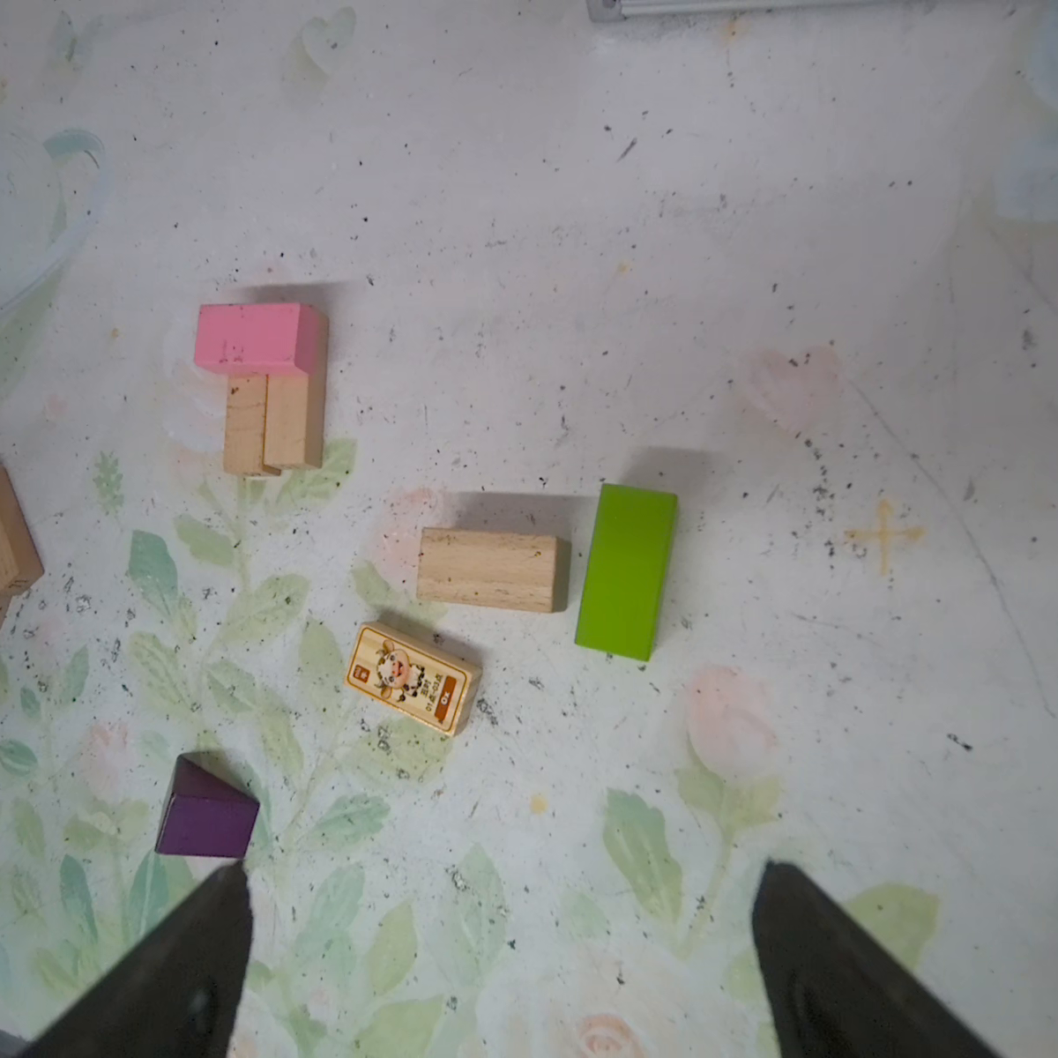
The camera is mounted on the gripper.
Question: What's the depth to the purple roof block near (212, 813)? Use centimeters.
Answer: 29.4 cm

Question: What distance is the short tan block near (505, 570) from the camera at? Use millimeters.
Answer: 241 mm

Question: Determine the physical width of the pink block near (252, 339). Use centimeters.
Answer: 3.1 cm

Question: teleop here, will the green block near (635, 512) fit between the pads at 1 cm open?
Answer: no

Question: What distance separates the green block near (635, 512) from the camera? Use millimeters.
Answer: 226 mm

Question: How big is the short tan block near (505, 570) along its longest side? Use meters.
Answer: 0.063 m

